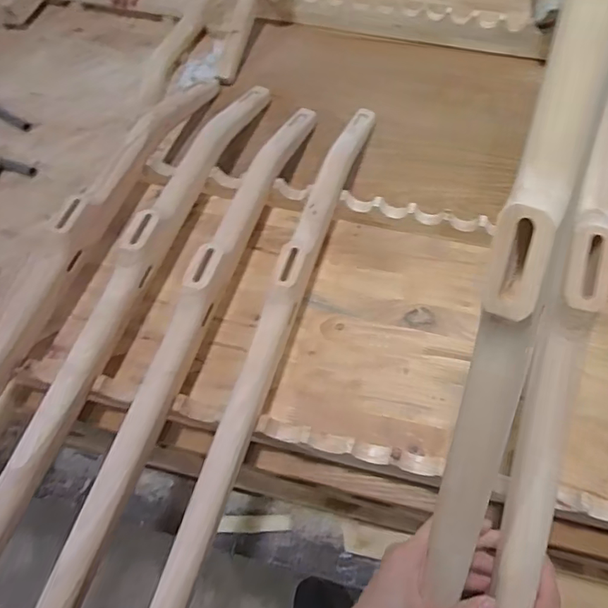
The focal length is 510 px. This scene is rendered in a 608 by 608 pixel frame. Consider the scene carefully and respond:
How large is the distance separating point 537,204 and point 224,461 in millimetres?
421

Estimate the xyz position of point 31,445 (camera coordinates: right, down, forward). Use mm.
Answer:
(-273, 143, 589)

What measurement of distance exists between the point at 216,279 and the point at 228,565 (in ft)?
3.275

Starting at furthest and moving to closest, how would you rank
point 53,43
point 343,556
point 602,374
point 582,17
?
point 53,43 > point 343,556 > point 602,374 > point 582,17

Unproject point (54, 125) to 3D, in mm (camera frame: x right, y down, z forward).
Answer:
(-517, -383, 1153)

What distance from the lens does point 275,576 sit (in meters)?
1.384

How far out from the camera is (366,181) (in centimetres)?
81.3

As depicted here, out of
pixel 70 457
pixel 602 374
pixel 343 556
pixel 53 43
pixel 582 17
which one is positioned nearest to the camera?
pixel 582 17

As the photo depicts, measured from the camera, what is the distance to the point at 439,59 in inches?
35.66

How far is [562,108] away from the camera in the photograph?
0.240m

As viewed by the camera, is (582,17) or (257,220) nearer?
(582,17)

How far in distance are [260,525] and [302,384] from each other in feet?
0.774

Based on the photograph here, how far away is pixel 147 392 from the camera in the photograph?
0.593 meters

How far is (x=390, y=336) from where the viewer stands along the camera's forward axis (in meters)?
0.656

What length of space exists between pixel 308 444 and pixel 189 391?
0.565 feet

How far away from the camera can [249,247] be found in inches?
29.13

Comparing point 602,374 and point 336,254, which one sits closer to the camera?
point 602,374

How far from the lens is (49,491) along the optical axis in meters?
0.814

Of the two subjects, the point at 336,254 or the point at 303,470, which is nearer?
the point at 303,470

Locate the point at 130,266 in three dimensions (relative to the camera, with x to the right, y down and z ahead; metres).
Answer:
(-0.206, -0.049, 0.664)

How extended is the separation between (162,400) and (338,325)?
0.224 meters

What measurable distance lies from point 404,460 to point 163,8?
1226mm

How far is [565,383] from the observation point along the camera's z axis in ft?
1.202
